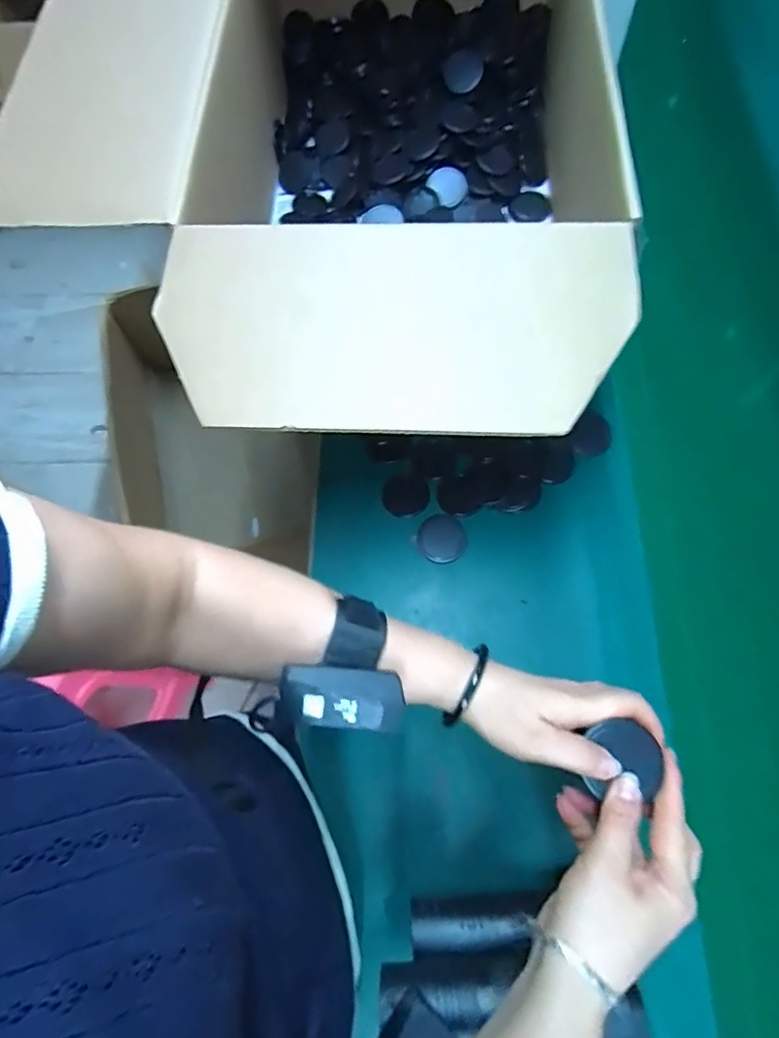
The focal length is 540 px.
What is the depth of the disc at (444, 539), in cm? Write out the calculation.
Opposite edges: (416, 539), (467, 539)
Physical size ≈ 5.5 cm
Apparent size = 467 - 416 = 51 px
Depth = focal length · physical size / apparent size = 540 · 5.5 / 51 = 58.2 cm
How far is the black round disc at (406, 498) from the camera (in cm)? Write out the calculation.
Opposite edges: (381, 495), (430, 495)
Physical size ≈ 5.4 cm
Apparent size = 430 - 381 = 49 px
Depth = focal length · physical size / apparent size = 540 · 5.4 / 49 = 59.5 cm
